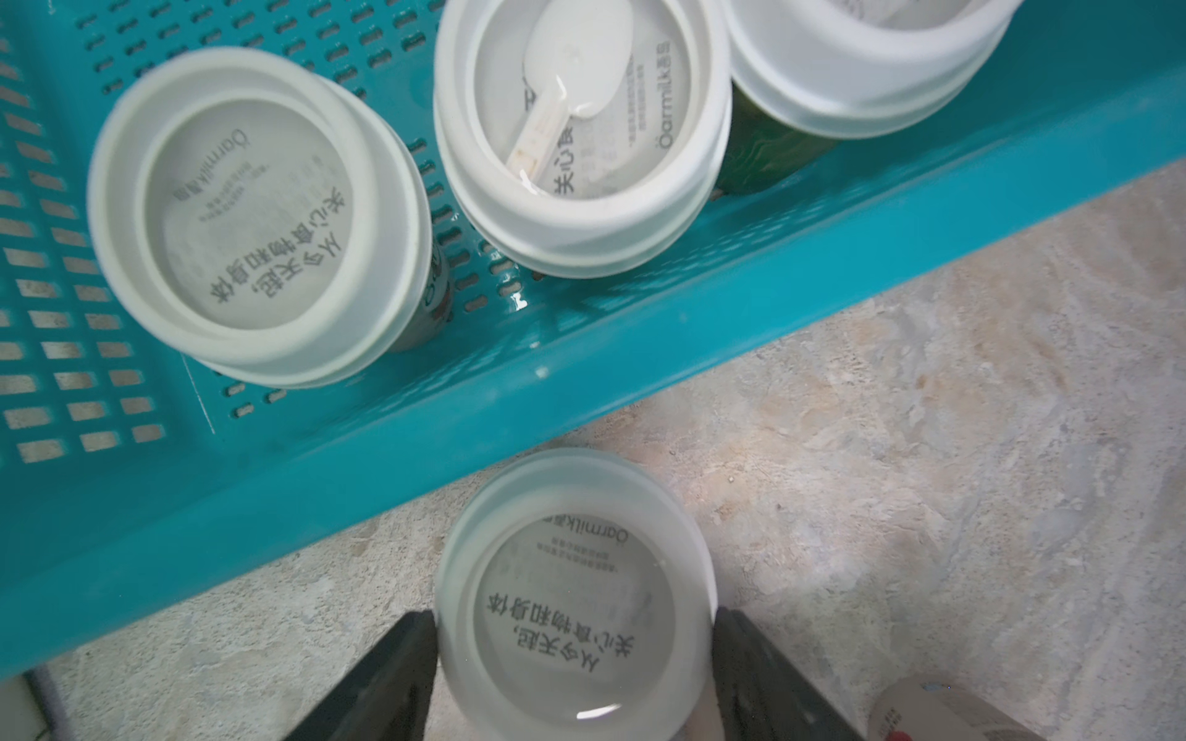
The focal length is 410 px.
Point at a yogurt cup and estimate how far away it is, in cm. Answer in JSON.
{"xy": [257, 202], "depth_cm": 9.3}
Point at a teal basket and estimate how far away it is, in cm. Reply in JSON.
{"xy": [228, 449], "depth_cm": 16.8}
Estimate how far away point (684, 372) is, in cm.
8.3
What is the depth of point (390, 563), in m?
0.17
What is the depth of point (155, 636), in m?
0.17
